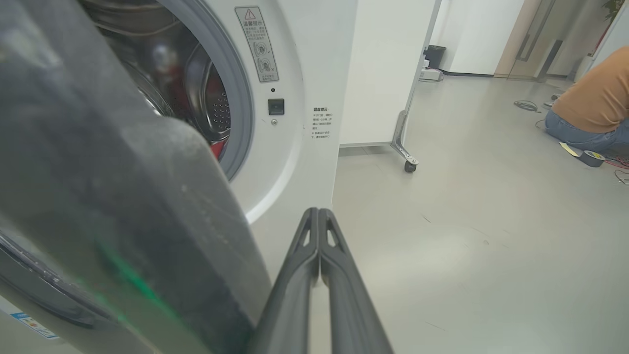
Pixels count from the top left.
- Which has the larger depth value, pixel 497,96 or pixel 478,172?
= pixel 497,96
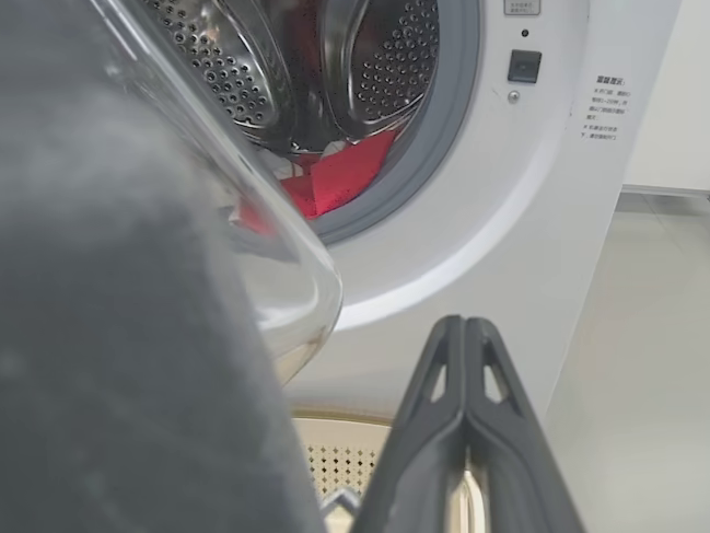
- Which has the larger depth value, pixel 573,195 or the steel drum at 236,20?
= steel drum at 236,20
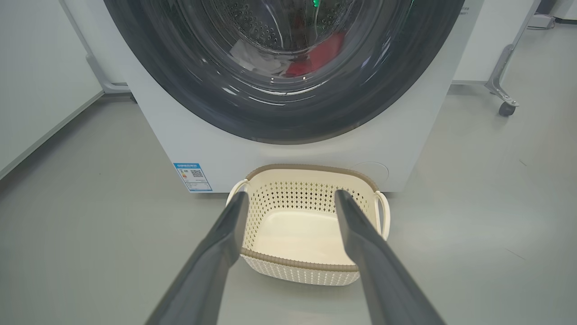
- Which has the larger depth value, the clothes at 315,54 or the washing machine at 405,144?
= washing machine
